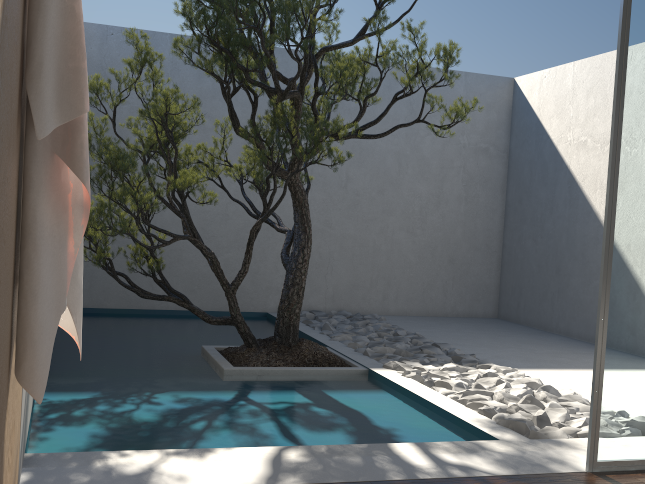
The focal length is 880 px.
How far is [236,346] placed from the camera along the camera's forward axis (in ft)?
22.6

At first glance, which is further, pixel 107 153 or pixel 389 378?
pixel 389 378

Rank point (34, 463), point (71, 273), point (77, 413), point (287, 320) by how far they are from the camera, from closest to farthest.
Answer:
point (71, 273), point (34, 463), point (77, 413), point (287, 320)

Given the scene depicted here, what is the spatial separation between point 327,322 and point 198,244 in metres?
2.49

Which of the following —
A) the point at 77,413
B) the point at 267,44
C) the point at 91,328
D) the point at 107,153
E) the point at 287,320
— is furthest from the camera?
the point at 91,328

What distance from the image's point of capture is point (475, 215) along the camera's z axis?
9939mm

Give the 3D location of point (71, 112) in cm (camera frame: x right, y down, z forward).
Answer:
(-61, -32, 223)

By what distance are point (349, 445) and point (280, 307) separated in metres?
2.39

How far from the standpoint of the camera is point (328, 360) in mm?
6272

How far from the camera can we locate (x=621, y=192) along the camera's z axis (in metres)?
3.71

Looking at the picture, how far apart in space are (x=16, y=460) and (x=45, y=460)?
0.70 meters

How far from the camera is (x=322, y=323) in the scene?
27.6 feet

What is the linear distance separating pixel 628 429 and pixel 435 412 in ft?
4.63

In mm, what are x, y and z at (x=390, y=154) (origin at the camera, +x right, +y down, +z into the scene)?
(744, -952, 9628)

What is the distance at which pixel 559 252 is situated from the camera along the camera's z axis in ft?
29.0

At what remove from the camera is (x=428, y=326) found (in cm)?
885

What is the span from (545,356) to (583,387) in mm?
1371

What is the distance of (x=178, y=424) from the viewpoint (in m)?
4.45

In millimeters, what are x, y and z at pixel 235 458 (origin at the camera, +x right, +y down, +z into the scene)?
(-361, 903, 3701)

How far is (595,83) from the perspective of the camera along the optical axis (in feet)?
27.5

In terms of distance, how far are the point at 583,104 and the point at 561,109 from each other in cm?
41

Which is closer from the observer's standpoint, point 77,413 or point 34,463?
point 34,463

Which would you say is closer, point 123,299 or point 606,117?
point 606,117
